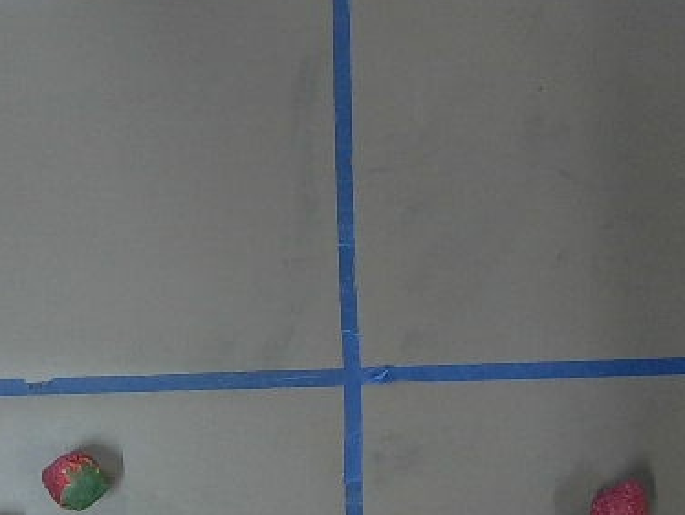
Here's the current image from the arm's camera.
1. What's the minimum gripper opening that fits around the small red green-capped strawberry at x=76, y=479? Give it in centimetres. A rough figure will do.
Roughly 3 centimetres
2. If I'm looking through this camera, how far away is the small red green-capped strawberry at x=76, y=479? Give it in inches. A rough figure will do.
Roughly 18 inches
